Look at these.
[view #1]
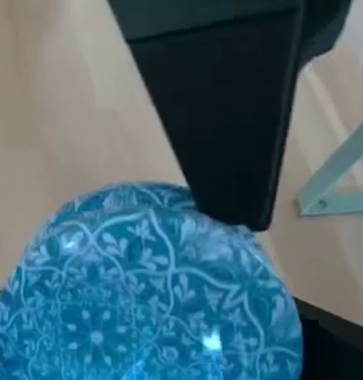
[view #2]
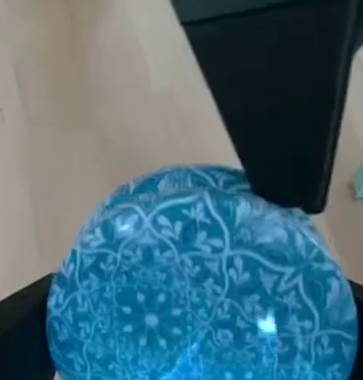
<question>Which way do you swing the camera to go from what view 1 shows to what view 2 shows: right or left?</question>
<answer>Left.</answer>
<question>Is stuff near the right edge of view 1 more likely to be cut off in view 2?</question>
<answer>Yes.</answer>
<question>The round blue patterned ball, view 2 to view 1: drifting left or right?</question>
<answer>Left.</answer>
